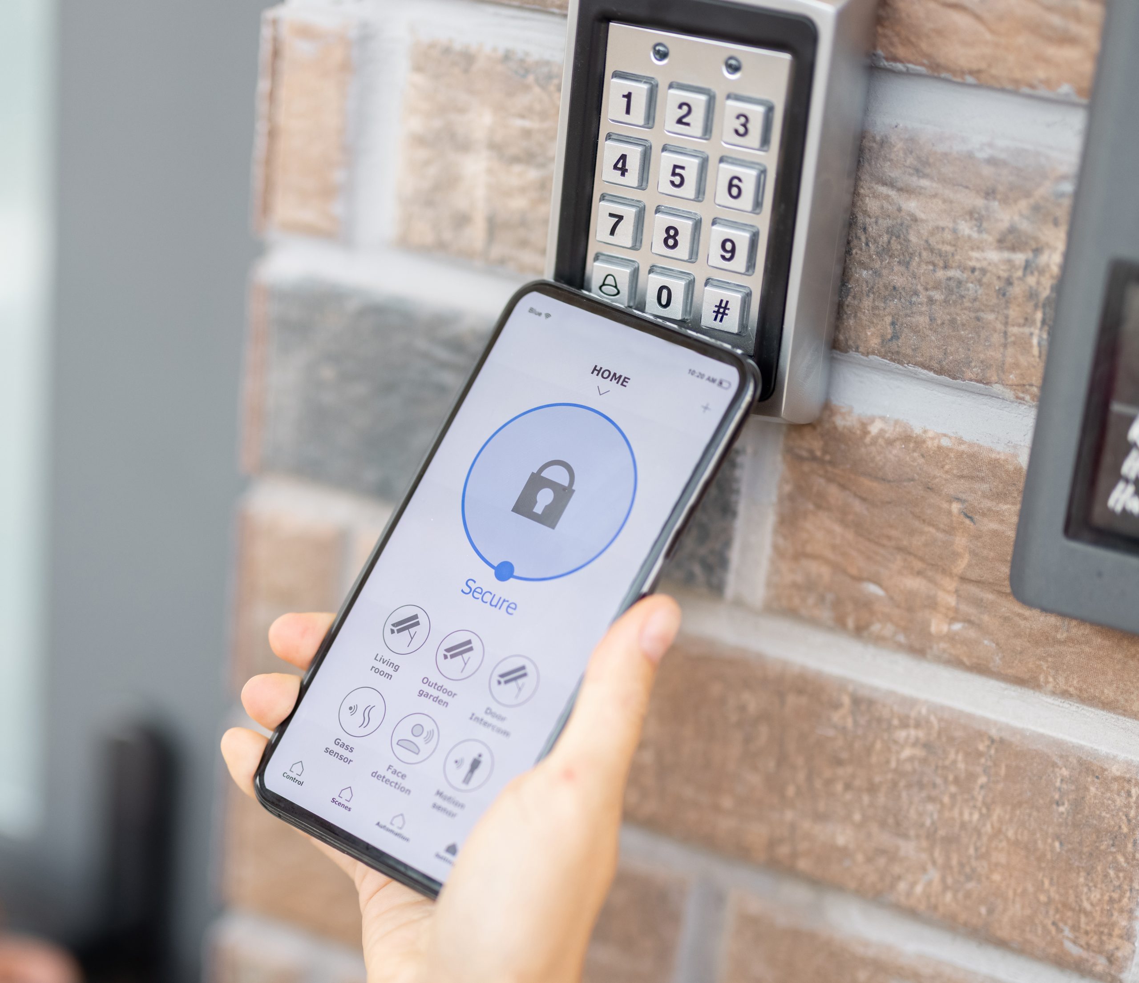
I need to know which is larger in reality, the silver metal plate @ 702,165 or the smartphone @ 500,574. the smartphone
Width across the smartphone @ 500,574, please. approximately 6.8 cm
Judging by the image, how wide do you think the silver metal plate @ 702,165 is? approximately 4.9 cm
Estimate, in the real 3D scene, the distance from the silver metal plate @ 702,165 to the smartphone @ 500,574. approximately 12.5 cm
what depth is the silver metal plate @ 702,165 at approximately 43.6 cm
